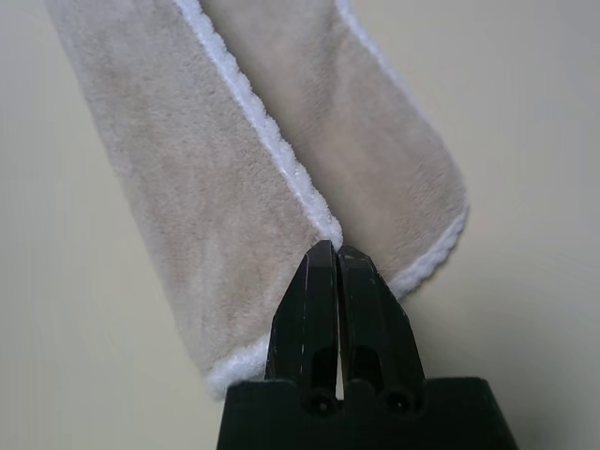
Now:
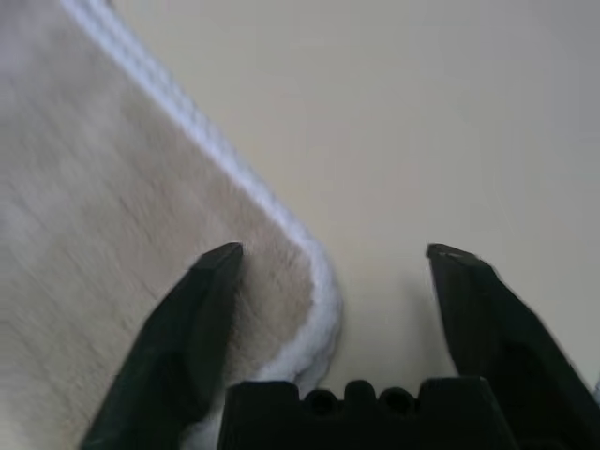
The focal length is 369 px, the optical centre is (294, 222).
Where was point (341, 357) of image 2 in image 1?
[455, 257]
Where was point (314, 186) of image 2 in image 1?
[457, 101]
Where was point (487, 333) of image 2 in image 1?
on the gripper
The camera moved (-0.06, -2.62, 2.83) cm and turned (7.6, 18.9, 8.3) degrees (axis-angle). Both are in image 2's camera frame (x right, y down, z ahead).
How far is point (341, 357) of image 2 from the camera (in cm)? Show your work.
In image 1: (455, 257)
Lens distortion: small
Without the rotation = (455, 257) rotated by (-7.6, -18.9, -8.3) degrees = (332, 289)
Shift in y = 289 − 357 = -68 px
Pixels from centre = 289 − 222 = 67 px
Depth = (focal length × move down − pixels from centre × move ahead) ÷ shift = (369 × (-2.62) − 67 × 2.83) ÷ (-68) = (-966.78 − 189.61) ÷ (-68) = -1156.39 ÷ (-68) = 17.0 cm
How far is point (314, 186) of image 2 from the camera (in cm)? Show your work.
In image 1: (457, 101)
Lens distortion: small
Without the rotation = (457, 101) rotated by (-7.6, -18.9, -8.3) degrees = (310, 149)
Shift in y = 149 − 186 = -37 px
Pixels from centre = 149 − 222 = -73 px
Depth = (focal length × move down − pixels from centre × move ahead) ÷ shift = (369 × (-2.62) − (-73) × 2.83) ÷ (-37) = (-966.78 − (-206.59)) ÷ (-37) = -760.19 ÷ (-37) = 20.5 cm
